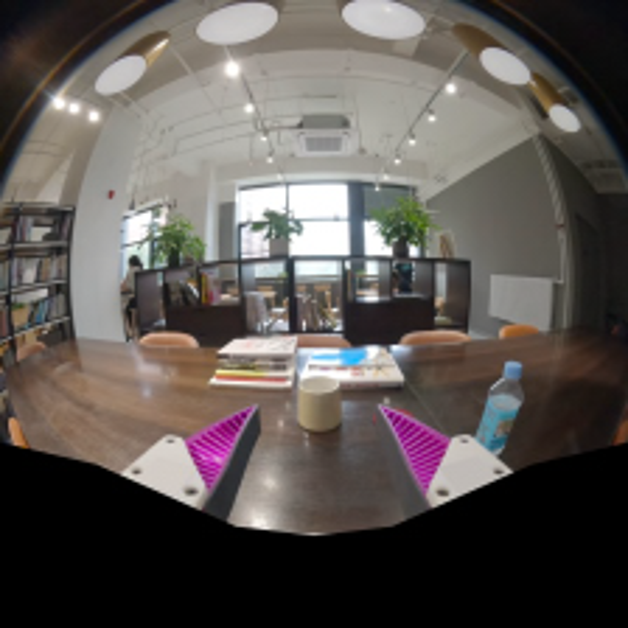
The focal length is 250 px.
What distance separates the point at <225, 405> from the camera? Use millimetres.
536
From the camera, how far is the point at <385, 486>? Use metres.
0.280
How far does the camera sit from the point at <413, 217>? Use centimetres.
177.6
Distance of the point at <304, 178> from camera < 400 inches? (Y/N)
Y
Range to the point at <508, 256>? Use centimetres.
286.5
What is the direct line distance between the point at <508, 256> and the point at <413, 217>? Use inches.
99.0
